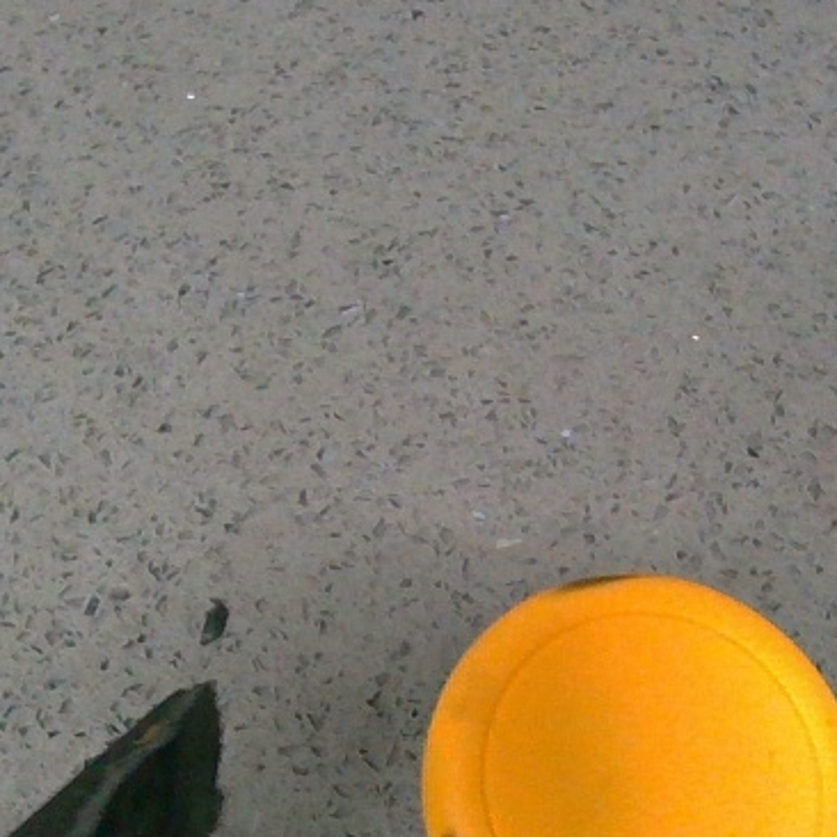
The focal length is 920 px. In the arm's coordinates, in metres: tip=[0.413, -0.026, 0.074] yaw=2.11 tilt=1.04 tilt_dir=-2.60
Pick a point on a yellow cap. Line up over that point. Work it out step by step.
Yellow cap: at (641, 806)
Spot straight below the gripper: (527, 706)
Offset right in the picture: about 0.007 m
Offset up in the picture: about -0.015 m
Picture right, in the arm's axes = (cos(yaw), sin(yaw)) = (cos(2.11), sin(2.11)) = (-0.513, 0.858)
Picture up, in the arm's axes = (-sin(yaw), cos(yaw)) = (-0.858, -0.513)
Move = offset right * picture right + offset up * picture up = 0.007 * (-0.513, 0.858) + (-0.015) * (-0.858, -0.513) = (0.009, 0.014) m
New position = tip + move = (0.413, -0.026) + (0.009, 0.014) = (0.422, -0.012) m
Length of the move = sqrt(0.009^2 + 0.014^2) = 0.017 m
Lined up before the move (within 0.02 m)? 0.017 < 0.02, so yes
